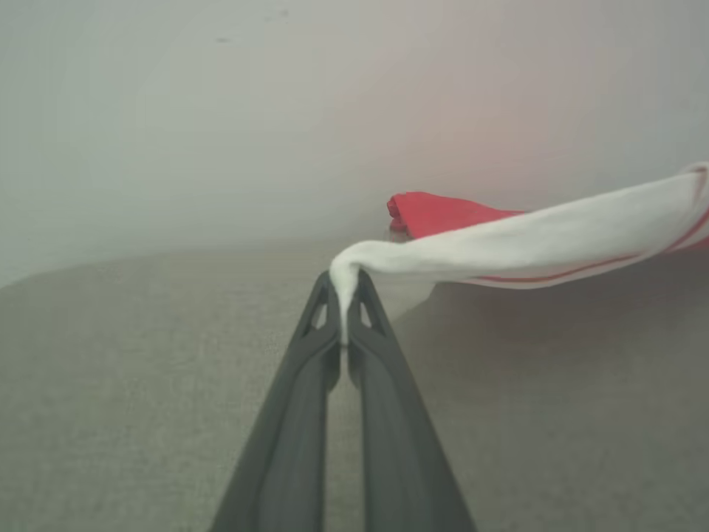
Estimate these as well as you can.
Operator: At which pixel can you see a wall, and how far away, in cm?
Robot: <107, 111>, 43 centimeters
